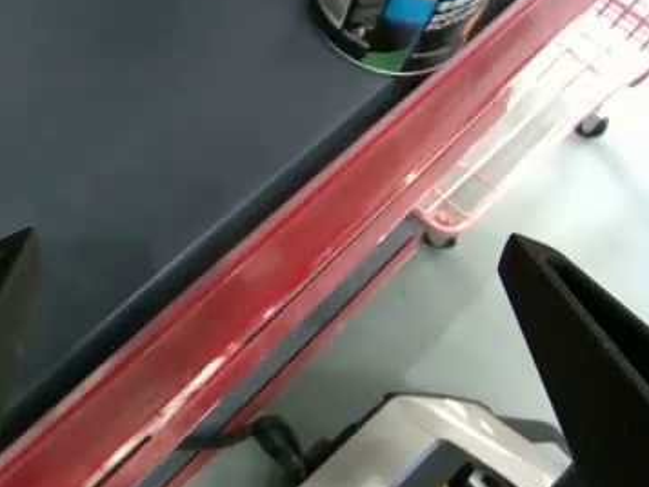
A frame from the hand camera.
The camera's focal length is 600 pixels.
Q: Okay, the point at (617, 222) versus the point at (431, 369): which one's closer to the camera?
A: the point at (431, 369)
Q: Okay, the point at (435, 22) versus the point at (37, 169): which one's closer to the camera?
A: the point at (37, 169)
Q: Okay, the point at (304, 171) versus the point at (439, 244): which one's closer to the camera?
A: the point at (304, 171)
Q: How far does the camera sit from the point at (149, 29)?
A: 22.5 cm
